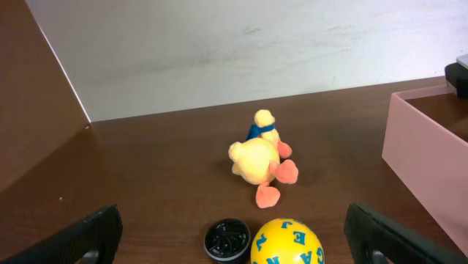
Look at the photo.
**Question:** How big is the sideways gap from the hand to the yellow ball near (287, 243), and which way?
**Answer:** Right by 47 millimeters.

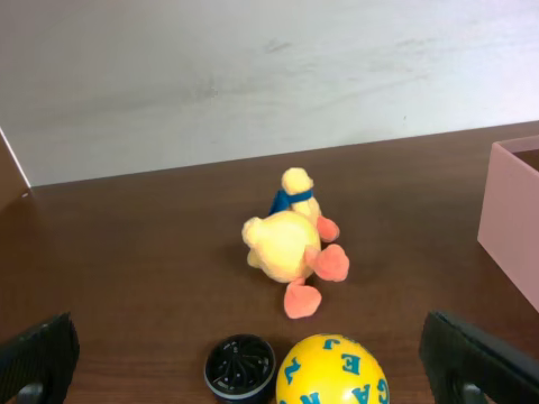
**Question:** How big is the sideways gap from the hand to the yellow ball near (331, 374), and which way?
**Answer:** Right by 47 millimeters.

